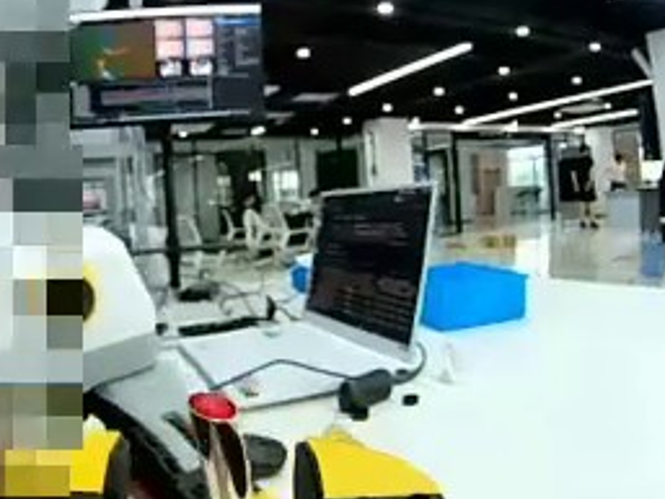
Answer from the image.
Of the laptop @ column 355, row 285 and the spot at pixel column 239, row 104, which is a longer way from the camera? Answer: The spot at pixel column 239, row 104 is further.
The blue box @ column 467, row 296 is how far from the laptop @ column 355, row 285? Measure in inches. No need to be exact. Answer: It's about 10 in.
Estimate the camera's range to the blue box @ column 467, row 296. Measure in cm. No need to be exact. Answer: Somewhere near 99 cm.
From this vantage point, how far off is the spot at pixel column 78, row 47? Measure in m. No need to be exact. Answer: The depth is 1.39 m.
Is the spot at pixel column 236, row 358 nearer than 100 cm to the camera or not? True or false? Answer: True.
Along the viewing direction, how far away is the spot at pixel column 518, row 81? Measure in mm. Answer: Depth: 5399 mm.
